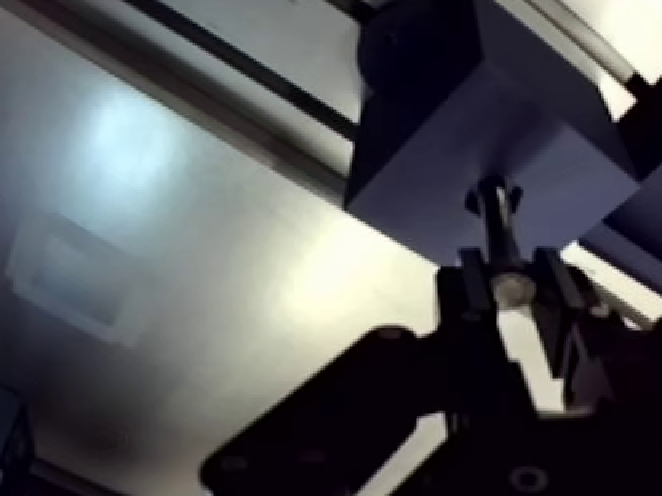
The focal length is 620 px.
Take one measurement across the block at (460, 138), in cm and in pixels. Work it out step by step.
Real size ≈ 11.1 cm
Edge pixels: (358, 54), (579, 236)
Size in pixels = √((579 - 358)² + (236 - 54)²) = 286 px
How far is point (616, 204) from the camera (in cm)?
20.6
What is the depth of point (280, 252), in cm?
30.9
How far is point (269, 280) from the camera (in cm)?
32.3
